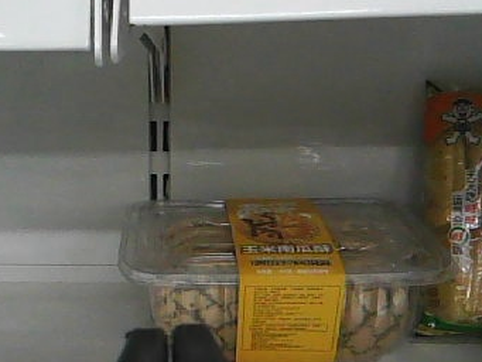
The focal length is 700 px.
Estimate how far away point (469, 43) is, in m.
0.570
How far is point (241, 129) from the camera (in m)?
0.605
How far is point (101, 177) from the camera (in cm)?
62.7
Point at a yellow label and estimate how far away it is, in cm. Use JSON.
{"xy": [287, 253], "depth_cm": 49.5}
